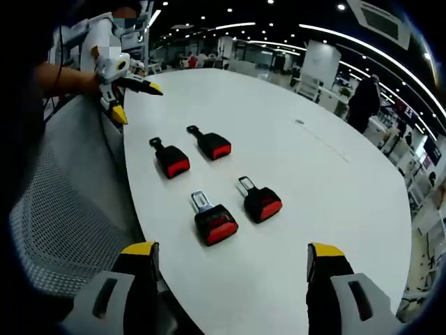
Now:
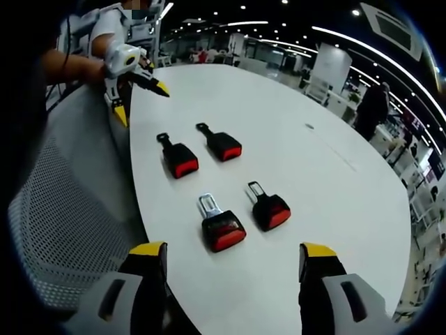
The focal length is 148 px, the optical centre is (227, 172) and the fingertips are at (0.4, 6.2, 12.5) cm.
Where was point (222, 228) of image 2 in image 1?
[214, 222]
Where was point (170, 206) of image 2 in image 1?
[164, 205]
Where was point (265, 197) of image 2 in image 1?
[255, 191]
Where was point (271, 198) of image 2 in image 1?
[261, 191]
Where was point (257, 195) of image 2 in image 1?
[247, 188]
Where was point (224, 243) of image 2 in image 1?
[217, 236]
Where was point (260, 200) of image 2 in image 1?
[251, 193]
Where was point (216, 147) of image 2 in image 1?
[206, 147]
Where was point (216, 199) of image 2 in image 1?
[207, 195]
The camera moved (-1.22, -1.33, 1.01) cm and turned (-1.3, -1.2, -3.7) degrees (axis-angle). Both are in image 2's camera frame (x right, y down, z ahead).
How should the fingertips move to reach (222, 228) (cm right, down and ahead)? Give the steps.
Same point in image 1: (214, 222)
Lens distortion: too large to triangulate
Depth by eye ≈ 18.5 cm
Right of the camera ≈ -0.6 cm
Down from the camera ≈ 7.4 cm
Offset = (right, down, depth) - fingertips = (-0.6, 7.4, 18.5) - (0.4, 6.2, 12.5) = (-1.0, 1.2, 6.0) cm
Would closing now pinch that exact spot? no
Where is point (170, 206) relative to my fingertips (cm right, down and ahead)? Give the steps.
Same point in image 1: (164, 205)
Lens distortion: small
With the camera's turn undone = (164, 205) rotated by (1.3, 1.2, 3.7) degrees = (166, 197)
Disparity in y = 197 - 206 = -9 px, too small to triangulate
Depth by eye ≈ 22.6 cm
Right of the camera ≈ -9.3 cm
Down from the camera ≈ 5.7 cm
Offset = (right, down, depth) - fingertips = (-9.3, 5.7, 22.6) - (0.4, 6.2, 12.5) = (-9.7, -0.5, 10.1) cm
Would closing now pinch that exact spot? no
